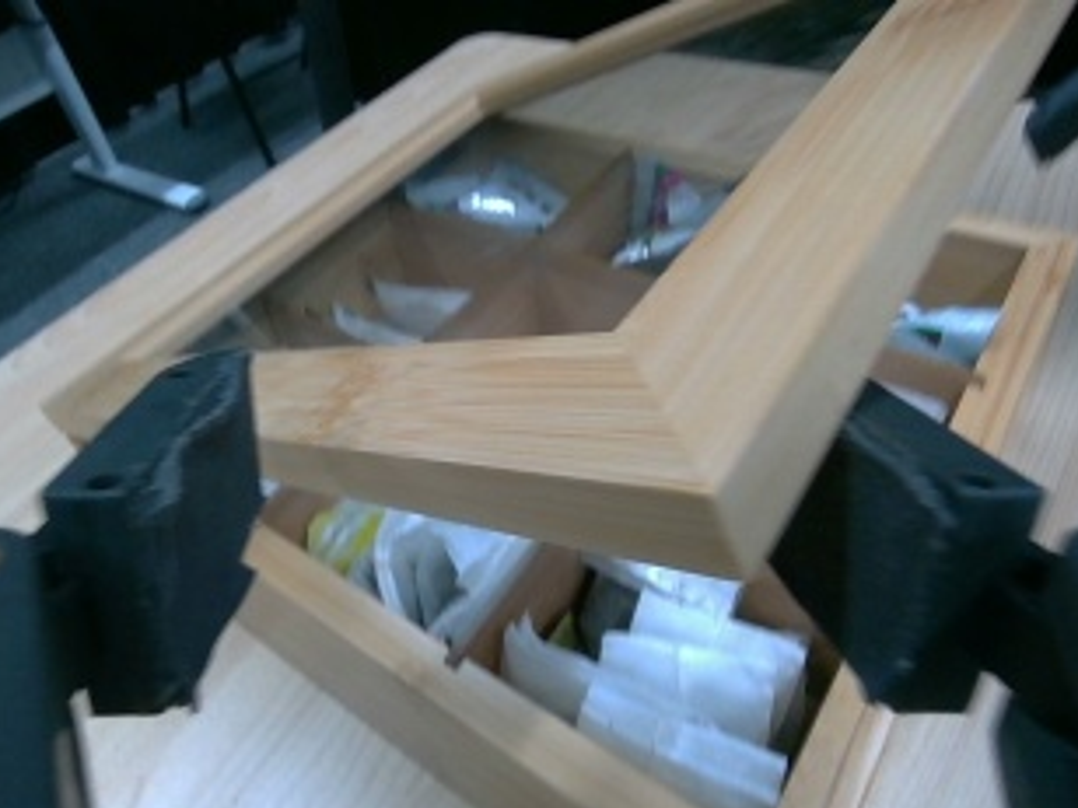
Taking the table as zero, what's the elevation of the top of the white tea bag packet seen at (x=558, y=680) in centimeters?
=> Its top is 7.3 cm up.
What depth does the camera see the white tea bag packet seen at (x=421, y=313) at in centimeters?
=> It's about 29.2 cm away.
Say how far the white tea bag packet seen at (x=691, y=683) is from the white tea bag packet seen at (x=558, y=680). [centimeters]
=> Estimated: 3.5 cm.
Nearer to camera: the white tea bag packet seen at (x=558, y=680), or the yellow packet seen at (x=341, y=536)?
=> the white tea bag packet
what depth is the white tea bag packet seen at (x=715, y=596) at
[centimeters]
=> Estimated at 18.8 cm.
